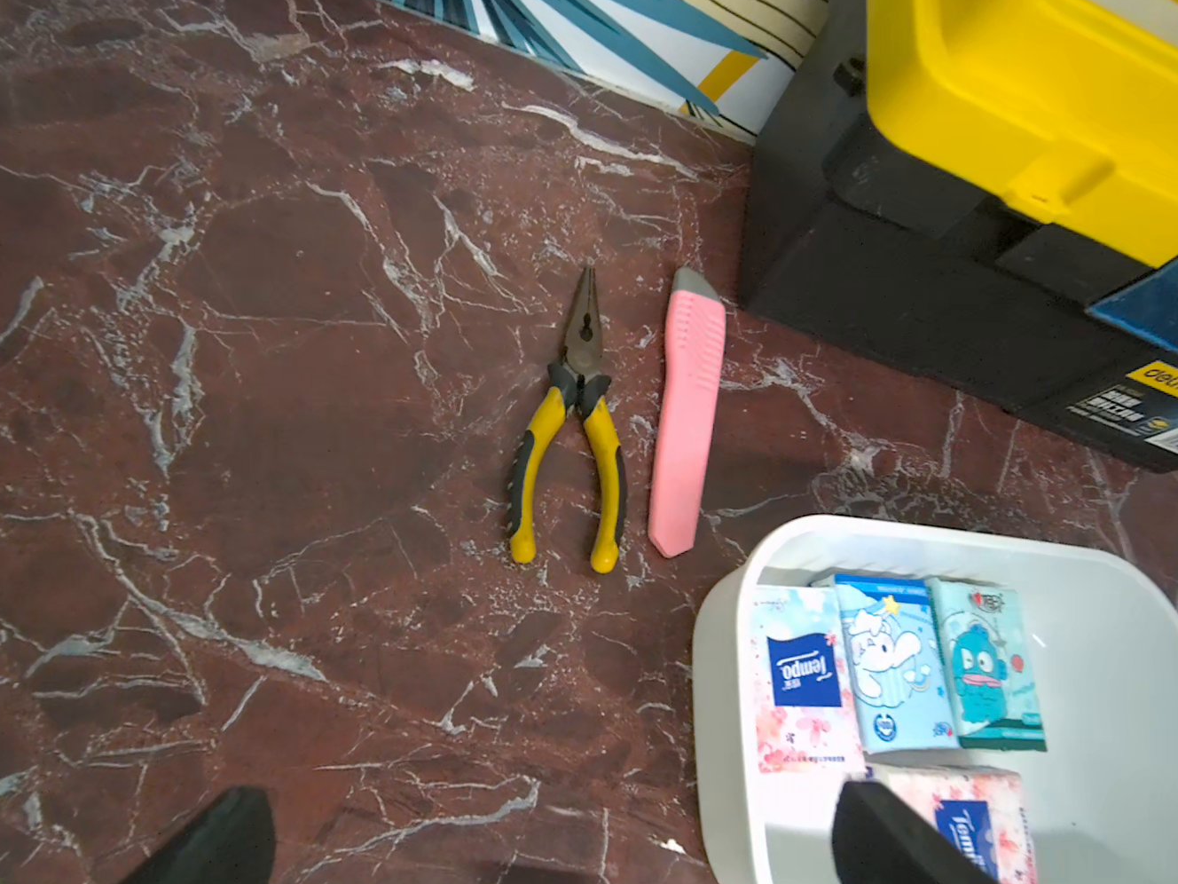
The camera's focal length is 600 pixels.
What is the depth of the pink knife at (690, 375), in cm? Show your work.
Real size ≈ 15.4 cm
Edge pixels: (674, 554), (700, 274)
Apparent size = √((700 − 674)² + (554 − 274)²) = 281 px
Depth = focal length × real size / apparent size = 600 × 15.4 / 281 = 32.9 cm
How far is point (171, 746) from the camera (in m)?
0.223
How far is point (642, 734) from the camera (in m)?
0.269
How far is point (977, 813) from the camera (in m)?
0.262
